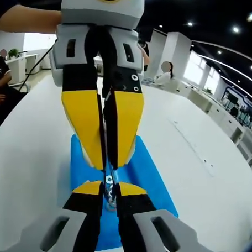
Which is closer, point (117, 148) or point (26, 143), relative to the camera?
point (117, 148)

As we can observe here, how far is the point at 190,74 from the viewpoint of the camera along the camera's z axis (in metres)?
3.971

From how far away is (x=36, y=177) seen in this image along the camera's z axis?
0.137 meters

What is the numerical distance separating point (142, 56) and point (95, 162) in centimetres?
9.5

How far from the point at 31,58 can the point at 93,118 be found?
13.617 ft

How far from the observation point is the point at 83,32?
0.076 metres

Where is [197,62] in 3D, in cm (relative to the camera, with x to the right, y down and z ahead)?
(315.8, -268.3, 377.5)

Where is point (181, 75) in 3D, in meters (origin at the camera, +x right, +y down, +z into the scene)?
(2.141, -1.889, 3.766)

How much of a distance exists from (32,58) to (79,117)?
13.560 feet

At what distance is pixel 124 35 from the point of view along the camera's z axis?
0.091 metres

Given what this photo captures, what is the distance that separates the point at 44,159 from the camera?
0.556ft

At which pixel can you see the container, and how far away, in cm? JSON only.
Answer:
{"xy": [154, 188], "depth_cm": 15.7}

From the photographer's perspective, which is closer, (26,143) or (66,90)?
(66,90)

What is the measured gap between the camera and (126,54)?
8.5 centimetres

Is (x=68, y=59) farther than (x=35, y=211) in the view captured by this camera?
No

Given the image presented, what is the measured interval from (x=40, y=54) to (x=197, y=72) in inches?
247.19

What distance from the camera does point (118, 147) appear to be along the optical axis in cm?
6.8

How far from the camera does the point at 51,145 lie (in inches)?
7.85
